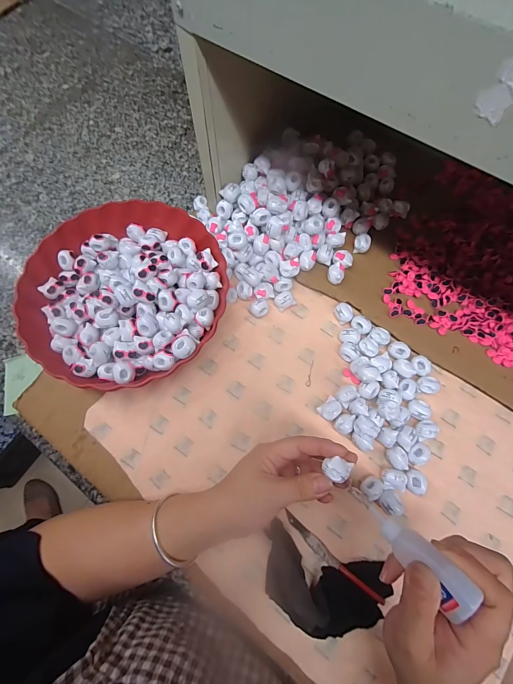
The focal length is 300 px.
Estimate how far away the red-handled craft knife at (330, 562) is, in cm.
30.6
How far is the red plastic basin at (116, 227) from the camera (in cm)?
37.3
